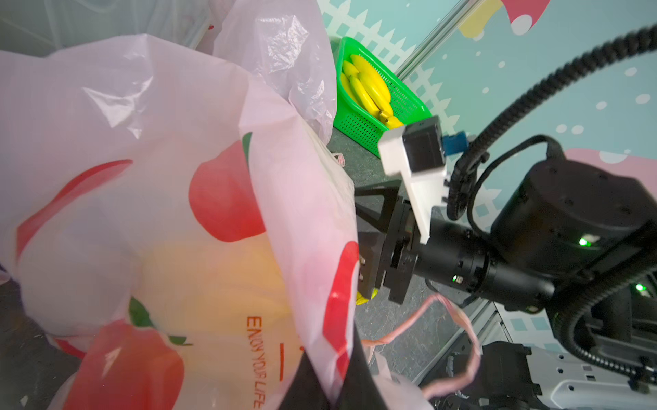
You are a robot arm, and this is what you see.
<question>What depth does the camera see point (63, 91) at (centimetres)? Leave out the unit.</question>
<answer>11</answer>
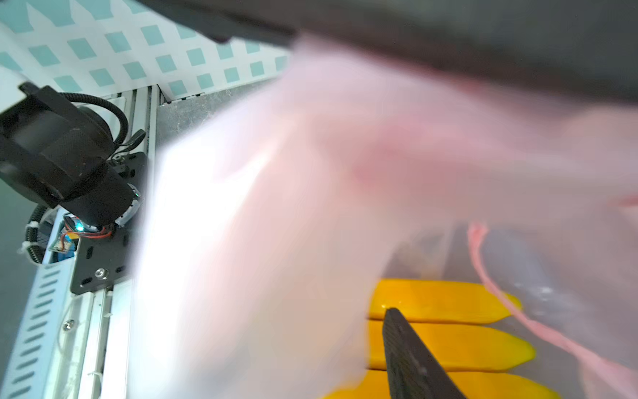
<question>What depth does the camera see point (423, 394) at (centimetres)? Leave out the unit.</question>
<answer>7</answer>
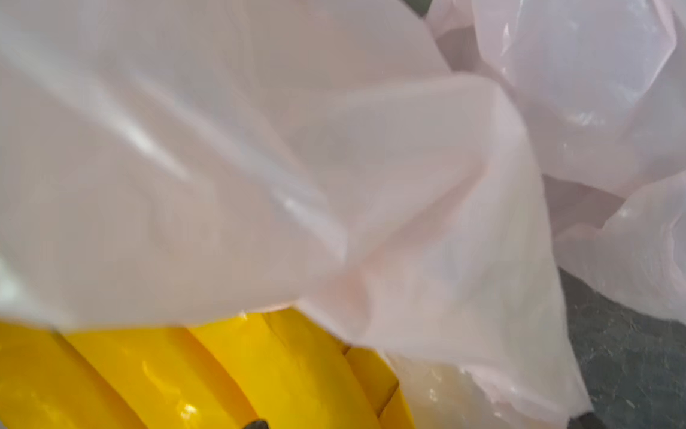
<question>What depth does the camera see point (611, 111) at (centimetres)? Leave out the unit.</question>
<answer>14</answer>
